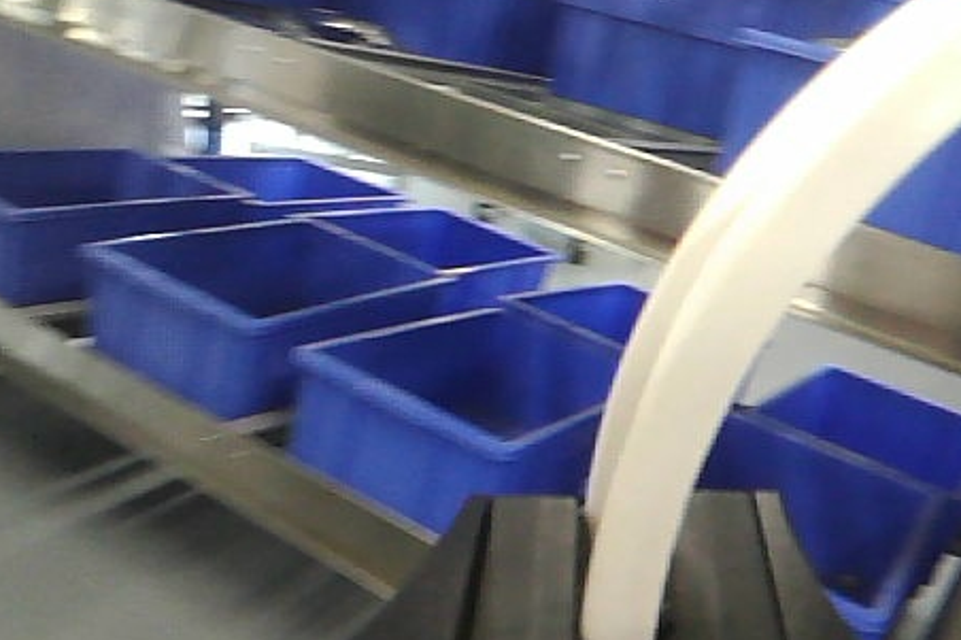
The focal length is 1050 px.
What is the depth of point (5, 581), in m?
1.65
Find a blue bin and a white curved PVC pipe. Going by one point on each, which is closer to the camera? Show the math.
Blue bin: at (207, 311), depth ≈ 154.6 cm
White curved PVC pipe: at (896, 94), depth ≈ 8.8 cm
Comparison: 8.8 < 154.6
Closer to the camera: white curved PVC pipe
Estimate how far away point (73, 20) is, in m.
1.47
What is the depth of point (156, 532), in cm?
182.0
